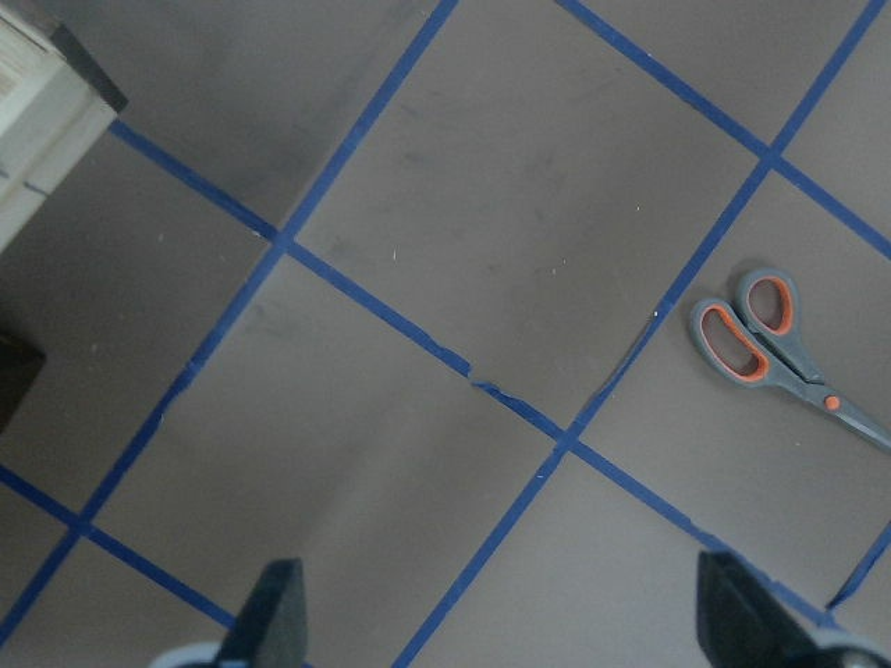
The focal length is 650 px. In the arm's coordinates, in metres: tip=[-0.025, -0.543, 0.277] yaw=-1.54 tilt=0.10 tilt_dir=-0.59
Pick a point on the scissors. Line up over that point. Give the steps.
Scissors: at (771, 358)
Where the gripper would land: (447, 409)
Offset right in the image ≈ 0.225 m
Offset up in the image ≈ 0.030 m
Image right, in the arm's axes = (cos(yaw), sin(yaw)) = (cos(-1.54), sin(-1.54)) = (0.031, -1.000)
Image up, in the arm's axes = (-sin(yaw), cos(yaw)) = (1.000, 0.031)
Move = offset right × image right + offset up × image up = 0.225 × (0.031, -1.000) + 0.030 × (1.000, 0.031) = (0.037, -0.224) m
New position = tip + move = (-0.025, -0.543) + (0.037, -0.224) = (0.012, -0.767) m
Length of the move = √(0.037² + (-0.224)²) = 0.227 m
Lined up before the move (within 0.02 m)? 0.227 ≥ 0.02, so no
